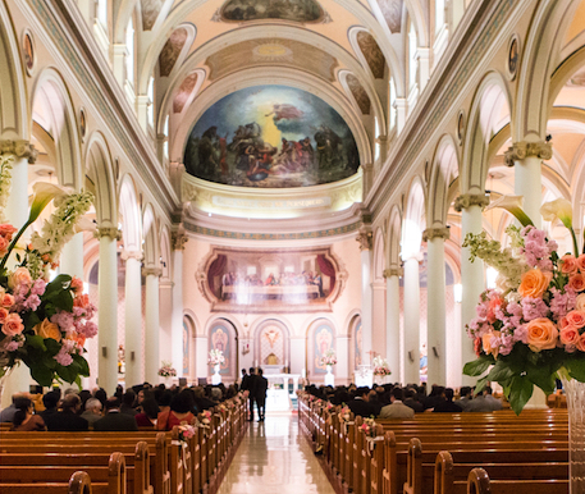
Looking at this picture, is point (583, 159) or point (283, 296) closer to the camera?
point (583, 159)

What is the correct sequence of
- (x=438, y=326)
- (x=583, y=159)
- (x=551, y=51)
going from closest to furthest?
(x=551, y=51)
(x=438, y=326)
(x=583, y=159)

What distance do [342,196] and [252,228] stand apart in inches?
154

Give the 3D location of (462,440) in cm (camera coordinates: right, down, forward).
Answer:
(148, 169, 661)

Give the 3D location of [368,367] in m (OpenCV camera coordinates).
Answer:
(2.60, 4.18, 26.23)

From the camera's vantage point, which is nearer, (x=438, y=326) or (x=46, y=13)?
(x=46, y=13)

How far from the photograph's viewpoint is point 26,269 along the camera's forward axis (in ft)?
9.59

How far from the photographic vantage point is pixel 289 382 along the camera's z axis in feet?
95.9

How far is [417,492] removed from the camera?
5435mm

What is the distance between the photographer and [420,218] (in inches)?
849

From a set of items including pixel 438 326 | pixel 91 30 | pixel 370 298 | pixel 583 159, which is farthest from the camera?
pixel 370 298

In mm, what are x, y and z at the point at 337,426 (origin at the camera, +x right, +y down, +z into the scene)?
(643, 2582, 10871)

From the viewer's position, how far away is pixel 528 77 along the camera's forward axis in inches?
449

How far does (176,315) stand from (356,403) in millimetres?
19159

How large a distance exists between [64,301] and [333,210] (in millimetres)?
28232

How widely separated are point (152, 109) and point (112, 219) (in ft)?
25.0

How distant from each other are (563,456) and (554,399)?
10813 mm

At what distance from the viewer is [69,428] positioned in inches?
313

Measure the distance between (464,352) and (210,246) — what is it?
1664 centimetres

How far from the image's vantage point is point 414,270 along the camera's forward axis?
72.4 ft

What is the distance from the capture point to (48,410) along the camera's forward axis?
9.46m

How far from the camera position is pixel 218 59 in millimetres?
26868

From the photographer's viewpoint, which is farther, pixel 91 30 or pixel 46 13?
pixel 91 30
